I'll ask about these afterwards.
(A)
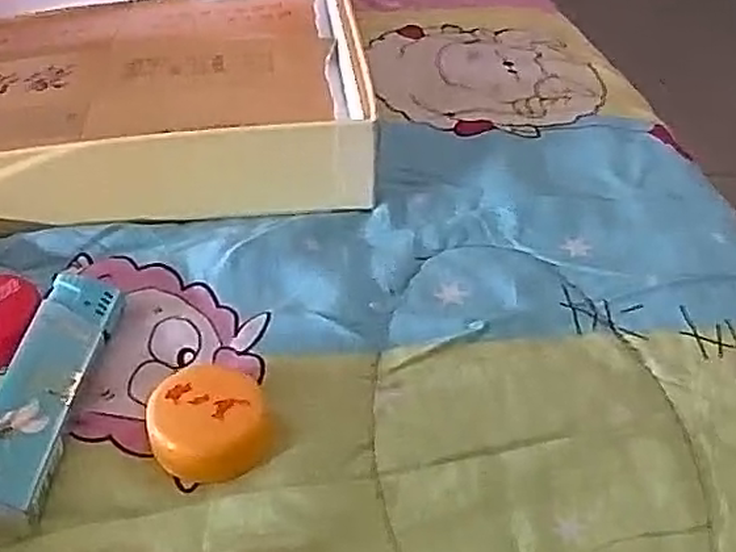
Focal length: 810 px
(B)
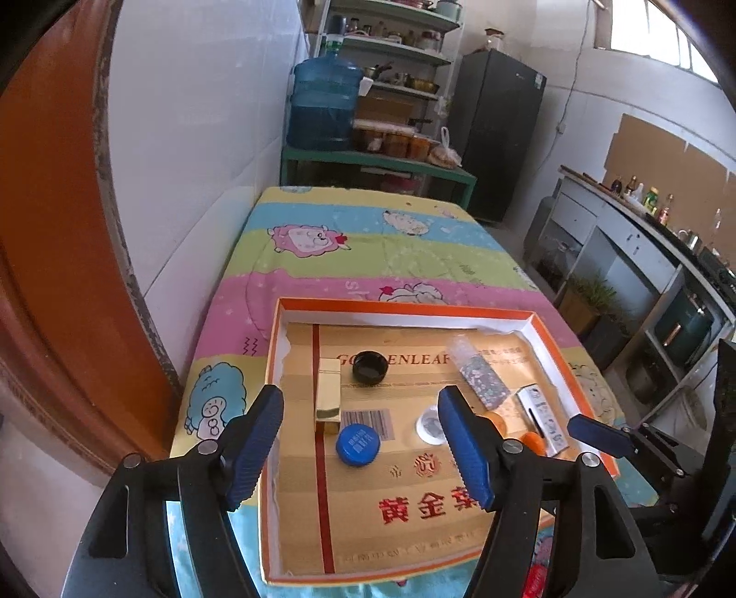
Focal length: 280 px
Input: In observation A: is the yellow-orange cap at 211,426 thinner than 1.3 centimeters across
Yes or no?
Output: No
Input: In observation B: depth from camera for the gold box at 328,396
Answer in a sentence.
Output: In camera coordinates, the gold box at 328,396 has a depth of 20.0 centimeters.
